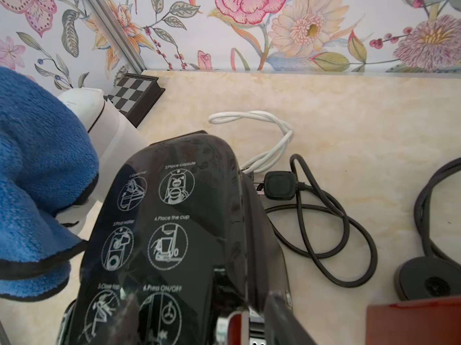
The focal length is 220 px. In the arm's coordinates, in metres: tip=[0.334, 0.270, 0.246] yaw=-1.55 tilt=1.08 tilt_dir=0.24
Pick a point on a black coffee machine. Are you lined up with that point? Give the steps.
Black coffee machine: at (183, 273)
Where the gripper would land if lowered vertically: (202, 309)
Gap right in the picture ≈ -0.004 m
Gap up in the picture ≈ 0.012 m
Picture right, in the arm's axes = (cos(yaw), sin(yaw)) = (cos(-1.55), sin(-1.55)) = (0.021, -1.000)
Picture up, in the arm's axes = (-sin(yaw), cos(yaw)) = (1.000, 0.021)
Move = gap right · picture right + gap up · picture up = -0.004 · (0.021, -1.000) + 0.012 · (1.000, 0.021) = (0.012, 0.004) m
Target = tip + move = (0.334, 0.270) + (0.012, 0.004) = (0.346, 0.274) m
Length of the move = √(0.012² + 0.004²) = 0.013 m
Lined up (within 0.02 m)? 0.013 < 0.02, so yes
